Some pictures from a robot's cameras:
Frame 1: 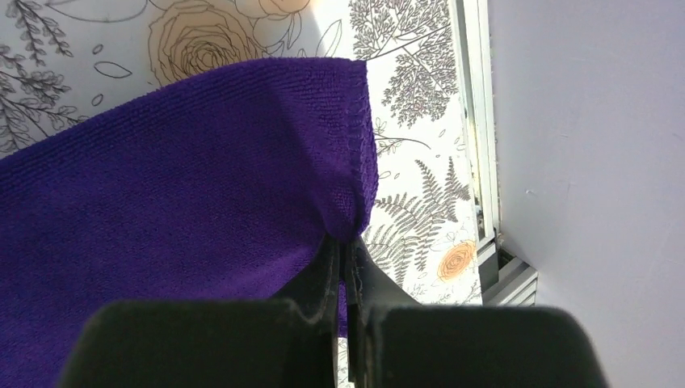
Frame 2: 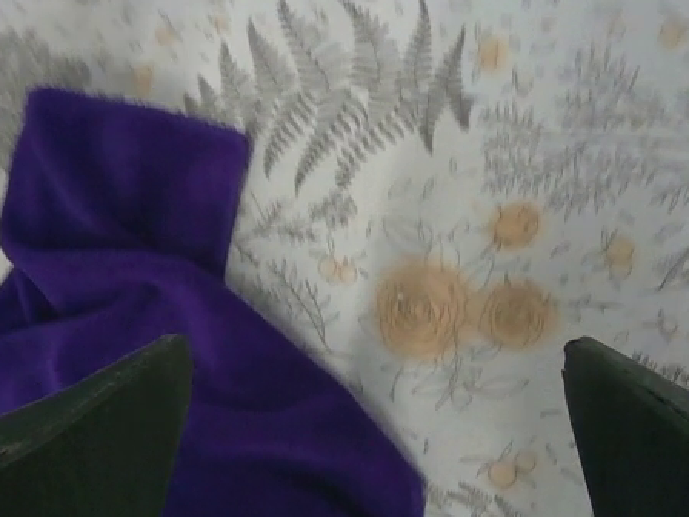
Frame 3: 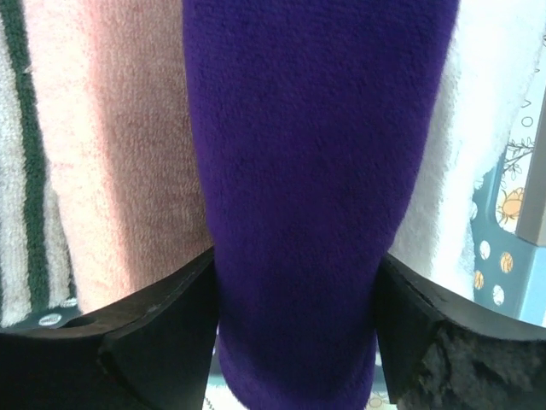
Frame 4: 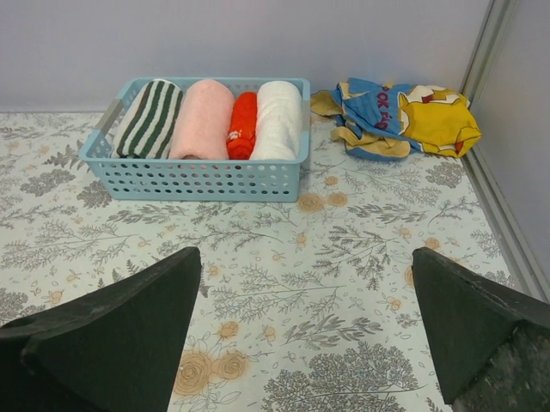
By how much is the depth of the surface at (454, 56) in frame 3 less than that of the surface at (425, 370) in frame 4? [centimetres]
24.3
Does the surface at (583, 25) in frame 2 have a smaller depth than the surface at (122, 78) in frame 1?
No.
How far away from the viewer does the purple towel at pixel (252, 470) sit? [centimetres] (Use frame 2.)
27.3
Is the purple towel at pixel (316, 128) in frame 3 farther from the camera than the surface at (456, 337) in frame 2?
No.
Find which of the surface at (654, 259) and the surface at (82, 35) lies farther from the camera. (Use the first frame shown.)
surface at (654, 259)
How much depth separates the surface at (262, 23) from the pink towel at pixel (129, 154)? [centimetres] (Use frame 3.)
3.8
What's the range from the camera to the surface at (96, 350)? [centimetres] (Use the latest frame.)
8.1
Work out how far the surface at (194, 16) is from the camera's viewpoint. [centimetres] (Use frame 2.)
35.6
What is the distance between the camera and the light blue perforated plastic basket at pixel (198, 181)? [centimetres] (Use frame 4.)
50.9
